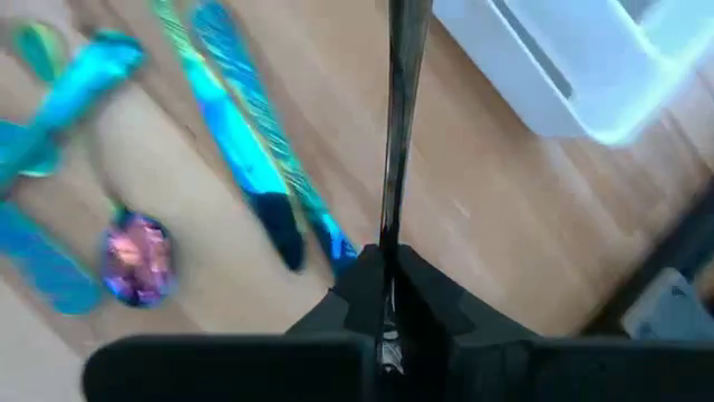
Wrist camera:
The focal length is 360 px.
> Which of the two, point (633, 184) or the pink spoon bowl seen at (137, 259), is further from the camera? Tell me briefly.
Point (633, 184), by depth.
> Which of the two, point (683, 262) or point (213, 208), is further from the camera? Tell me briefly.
Point (683, 262), by depth.
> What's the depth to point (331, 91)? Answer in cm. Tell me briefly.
Around 18.8 cm.
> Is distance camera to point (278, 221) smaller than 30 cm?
yep
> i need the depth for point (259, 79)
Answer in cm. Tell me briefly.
Close to 17.9 cm.
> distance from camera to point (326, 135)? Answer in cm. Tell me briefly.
Approximately 18.6 cm.
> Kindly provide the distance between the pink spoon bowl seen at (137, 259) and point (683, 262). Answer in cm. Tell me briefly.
Just about 29.1 cm.
